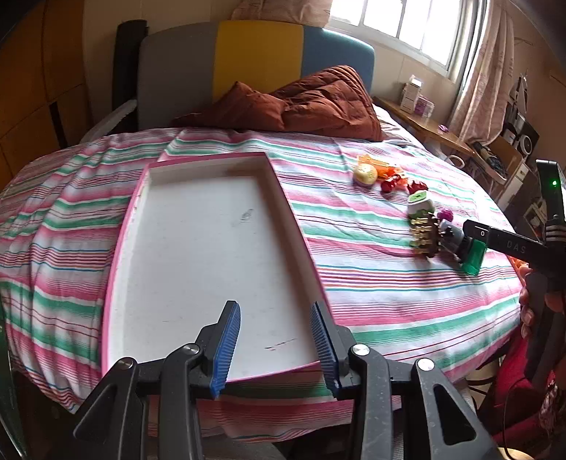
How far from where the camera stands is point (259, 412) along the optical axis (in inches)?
5.33

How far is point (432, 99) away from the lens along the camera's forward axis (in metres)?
1.181

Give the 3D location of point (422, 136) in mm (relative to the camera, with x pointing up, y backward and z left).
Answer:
(464, -876, -677)

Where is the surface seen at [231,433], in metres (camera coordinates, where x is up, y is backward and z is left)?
(-0.164, -0.123, 0.040)

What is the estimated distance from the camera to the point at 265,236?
0.253 metres

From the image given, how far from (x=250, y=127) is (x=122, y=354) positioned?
1.531ft

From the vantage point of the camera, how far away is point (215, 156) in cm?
31.8

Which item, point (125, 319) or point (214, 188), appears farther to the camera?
point (214, 188)

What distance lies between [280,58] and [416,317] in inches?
40.76

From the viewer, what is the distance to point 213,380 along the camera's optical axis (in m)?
0.062

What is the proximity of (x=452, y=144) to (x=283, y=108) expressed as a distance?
1.016 metres

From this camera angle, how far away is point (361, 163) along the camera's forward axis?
41.5cm

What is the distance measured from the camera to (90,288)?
0.571 feet

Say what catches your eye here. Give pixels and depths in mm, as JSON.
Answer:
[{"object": "pink-rimmed white tray", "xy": [298, 232], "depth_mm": 229}]

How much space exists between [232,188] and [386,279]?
0.235 meters

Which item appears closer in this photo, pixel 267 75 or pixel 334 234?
pixel 334 234

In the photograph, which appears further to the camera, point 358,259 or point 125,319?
point 358,259

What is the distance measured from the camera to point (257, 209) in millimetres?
283
